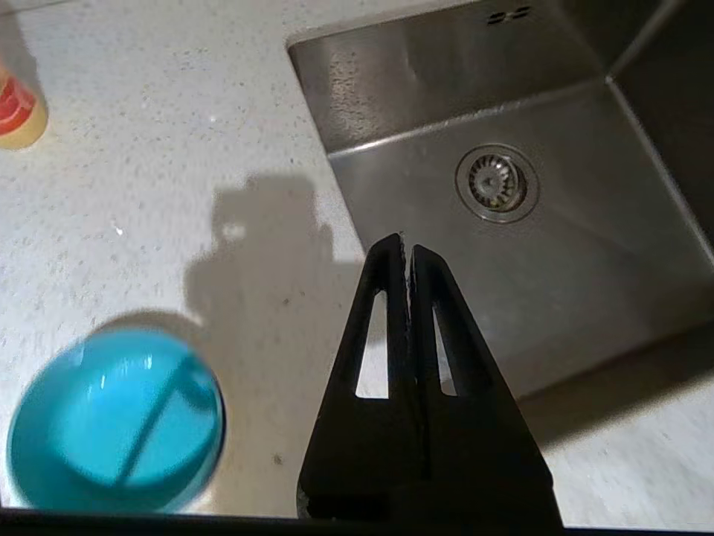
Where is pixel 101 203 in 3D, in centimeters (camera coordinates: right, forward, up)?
(-19.9, 37.7, 5.0)

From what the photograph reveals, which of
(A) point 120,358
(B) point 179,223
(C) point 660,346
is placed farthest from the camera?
(C) point 660,346

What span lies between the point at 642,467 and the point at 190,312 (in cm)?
35.3

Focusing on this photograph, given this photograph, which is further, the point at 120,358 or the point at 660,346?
the point at 660,346

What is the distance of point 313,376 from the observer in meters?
0.35

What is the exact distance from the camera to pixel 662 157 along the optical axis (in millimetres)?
704

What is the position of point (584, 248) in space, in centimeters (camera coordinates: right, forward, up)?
(31.0, 66.1, 2.7)

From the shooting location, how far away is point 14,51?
0.41 meters

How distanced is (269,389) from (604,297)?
492 millimetres

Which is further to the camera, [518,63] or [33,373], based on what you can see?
[518,63]

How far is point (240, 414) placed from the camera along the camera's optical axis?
0.34 meters

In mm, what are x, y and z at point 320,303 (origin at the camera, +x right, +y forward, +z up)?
(-28, 371, -27)

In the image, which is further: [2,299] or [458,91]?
[458,91]

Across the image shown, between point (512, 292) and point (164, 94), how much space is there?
46.5cm

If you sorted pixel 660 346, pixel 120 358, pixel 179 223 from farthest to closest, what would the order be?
pixel 660 346 > pixel 179 223 > pixel 120 358

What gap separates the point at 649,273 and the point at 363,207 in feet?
1.31

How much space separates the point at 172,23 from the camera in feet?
1.43

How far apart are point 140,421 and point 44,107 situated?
0.26m

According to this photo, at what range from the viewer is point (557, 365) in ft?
2.01

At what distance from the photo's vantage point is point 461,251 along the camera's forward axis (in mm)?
645

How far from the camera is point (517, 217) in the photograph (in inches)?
26.24

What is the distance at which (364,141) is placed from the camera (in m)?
0.66

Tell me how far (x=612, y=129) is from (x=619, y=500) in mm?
565
